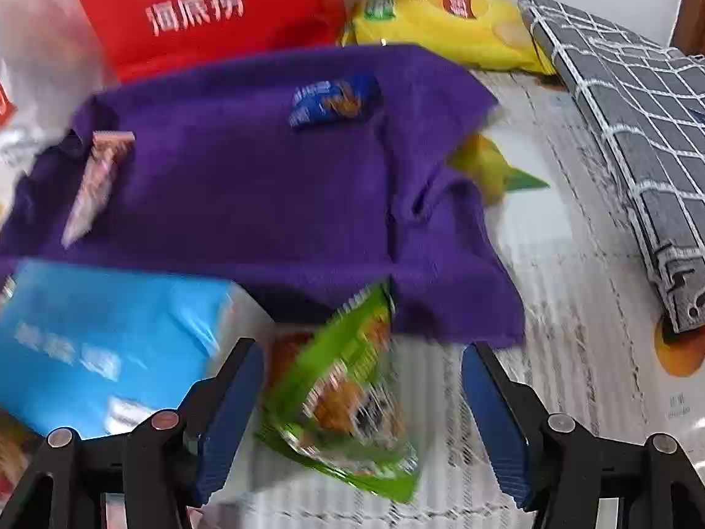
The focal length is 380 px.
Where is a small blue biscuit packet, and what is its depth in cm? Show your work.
Position in the image: (328, 100)
Opposite edges: (293, 107), (379, 93)
Span in the image = sqrt((379 - 293)^2 + (107 - 93)^2) = 87 px
Physical span ≈ 6.4 cm
Distance = focal length * physical span / span in the image = 380 * 6.4 / 87 = 28.0 cm
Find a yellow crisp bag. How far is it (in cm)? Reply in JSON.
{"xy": [469, 28], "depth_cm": 27.4}
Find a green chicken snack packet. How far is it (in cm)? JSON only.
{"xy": [331, 412], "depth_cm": 11.1}
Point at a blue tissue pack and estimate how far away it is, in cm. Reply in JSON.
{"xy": [92, 348], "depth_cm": 11.8}
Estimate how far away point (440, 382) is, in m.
0.161
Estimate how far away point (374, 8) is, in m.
0.280
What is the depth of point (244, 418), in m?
0.093
